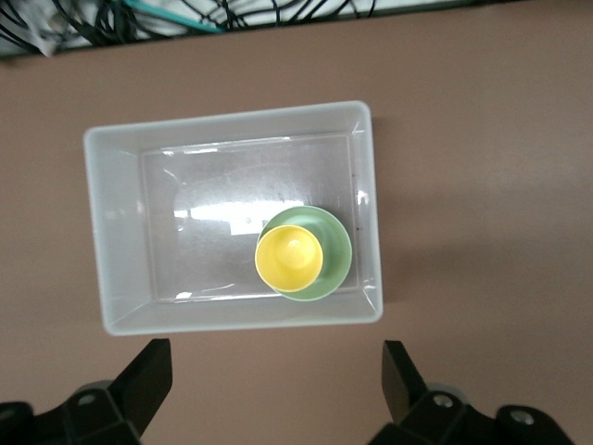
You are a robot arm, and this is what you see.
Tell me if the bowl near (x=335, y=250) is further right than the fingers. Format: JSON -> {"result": true}
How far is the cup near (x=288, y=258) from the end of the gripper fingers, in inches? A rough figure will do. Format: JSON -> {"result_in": 10}
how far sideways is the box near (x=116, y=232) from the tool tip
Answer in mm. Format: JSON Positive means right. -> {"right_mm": -221}
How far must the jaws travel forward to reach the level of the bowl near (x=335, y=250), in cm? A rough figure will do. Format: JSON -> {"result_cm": 28}
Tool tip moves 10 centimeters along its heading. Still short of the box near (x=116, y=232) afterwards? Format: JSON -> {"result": true}
